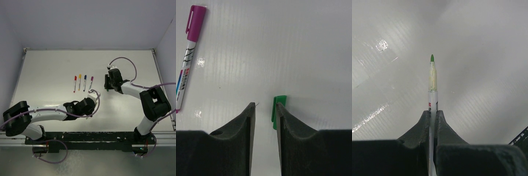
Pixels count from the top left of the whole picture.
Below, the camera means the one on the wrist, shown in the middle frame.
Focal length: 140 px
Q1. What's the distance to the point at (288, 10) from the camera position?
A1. Approximately 15.5 cm.

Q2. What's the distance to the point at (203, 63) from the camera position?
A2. Approximately 18.3 cm.

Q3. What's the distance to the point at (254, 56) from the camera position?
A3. Approximately 16.9 cm.

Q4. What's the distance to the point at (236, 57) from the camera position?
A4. Approximately 17.4 cm.

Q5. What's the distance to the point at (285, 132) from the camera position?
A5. Approximately 7.6 cm.

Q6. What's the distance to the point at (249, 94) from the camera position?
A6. Approximately 17.7 cm.

